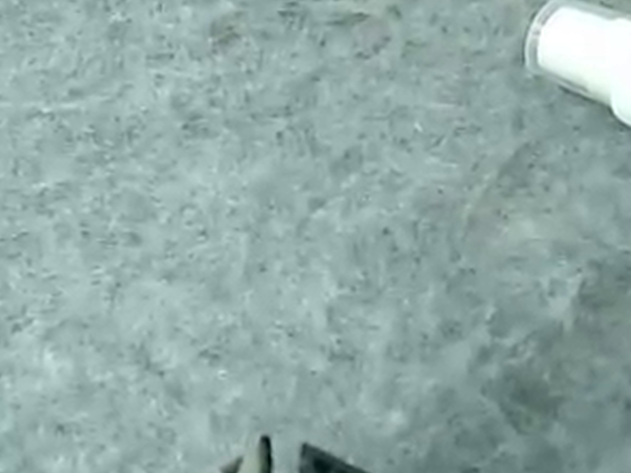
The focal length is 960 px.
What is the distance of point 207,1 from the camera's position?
24.5 cm

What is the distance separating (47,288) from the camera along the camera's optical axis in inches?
8.42

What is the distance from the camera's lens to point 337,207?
0.682ft

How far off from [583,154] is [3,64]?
0.474 feet

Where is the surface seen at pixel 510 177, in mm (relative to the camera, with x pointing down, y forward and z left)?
(-12, 202, -41)

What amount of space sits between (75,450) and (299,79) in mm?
97

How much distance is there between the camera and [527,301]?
187 millimetres

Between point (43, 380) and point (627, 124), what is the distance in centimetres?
13.4

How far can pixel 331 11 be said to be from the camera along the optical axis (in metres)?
0.235

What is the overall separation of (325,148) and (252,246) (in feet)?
0.092

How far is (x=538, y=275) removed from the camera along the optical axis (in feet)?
0.621

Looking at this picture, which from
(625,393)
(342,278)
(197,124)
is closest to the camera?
(625,393)

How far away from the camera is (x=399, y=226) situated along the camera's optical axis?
0.202 meters

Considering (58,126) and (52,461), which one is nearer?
(52,461)

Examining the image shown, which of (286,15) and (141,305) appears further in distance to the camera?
(286,15)

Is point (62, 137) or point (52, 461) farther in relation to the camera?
point (62, 137)

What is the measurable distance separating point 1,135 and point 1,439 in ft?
0.254

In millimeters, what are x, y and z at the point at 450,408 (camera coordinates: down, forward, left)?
(33, 180, -26)

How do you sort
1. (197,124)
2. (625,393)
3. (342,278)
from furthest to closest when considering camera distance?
1. (197,124)
2. (342,278)
3. (625,393)

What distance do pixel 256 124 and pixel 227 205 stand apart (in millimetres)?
22

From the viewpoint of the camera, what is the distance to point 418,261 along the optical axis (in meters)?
0.197

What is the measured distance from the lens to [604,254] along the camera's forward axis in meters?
0.188

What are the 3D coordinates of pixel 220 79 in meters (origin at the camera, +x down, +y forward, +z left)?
(-0.037, 0.232, 0.022)
